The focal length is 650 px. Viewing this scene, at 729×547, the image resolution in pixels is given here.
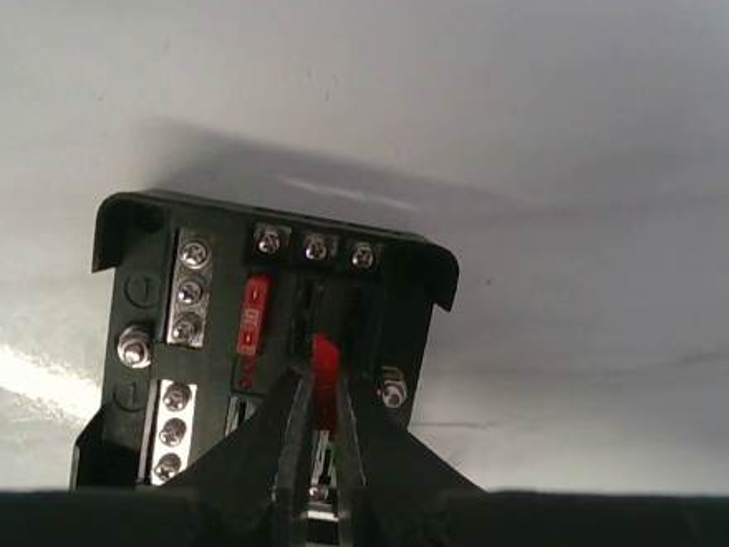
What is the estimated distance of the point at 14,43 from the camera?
176 millimetres

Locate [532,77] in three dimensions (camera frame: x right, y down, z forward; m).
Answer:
(0.047, -0.055, 0.188)

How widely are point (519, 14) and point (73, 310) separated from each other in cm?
15.3

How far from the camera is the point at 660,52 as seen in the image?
0.622 ft

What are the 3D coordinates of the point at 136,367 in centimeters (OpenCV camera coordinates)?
(-6.0, 2.5, 16.8)

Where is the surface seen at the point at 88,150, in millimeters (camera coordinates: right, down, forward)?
(-78, -35, 182)

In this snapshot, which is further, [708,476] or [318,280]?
[708,476]

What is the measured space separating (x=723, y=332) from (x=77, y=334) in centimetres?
19.8

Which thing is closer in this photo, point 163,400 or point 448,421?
point 163,400

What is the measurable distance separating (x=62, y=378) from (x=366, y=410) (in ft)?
0.400

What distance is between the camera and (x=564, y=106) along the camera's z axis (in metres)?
0.190

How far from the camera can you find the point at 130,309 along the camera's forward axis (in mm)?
169

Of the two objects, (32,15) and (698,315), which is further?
(698,315)

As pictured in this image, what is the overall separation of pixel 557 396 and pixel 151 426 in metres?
0.122

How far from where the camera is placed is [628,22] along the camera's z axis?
18.7 cm

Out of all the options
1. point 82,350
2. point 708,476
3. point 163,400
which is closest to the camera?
point 163,400

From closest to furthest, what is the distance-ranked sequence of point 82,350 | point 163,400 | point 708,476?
point 163,400, point 82,350, point 708,476

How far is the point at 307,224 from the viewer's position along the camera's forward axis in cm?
16.4

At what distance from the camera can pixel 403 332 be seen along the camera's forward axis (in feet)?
0.579

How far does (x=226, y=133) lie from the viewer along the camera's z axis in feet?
0.604

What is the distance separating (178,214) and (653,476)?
6.67 inches

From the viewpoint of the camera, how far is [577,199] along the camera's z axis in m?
0.195

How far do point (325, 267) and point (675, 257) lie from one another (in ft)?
0.354
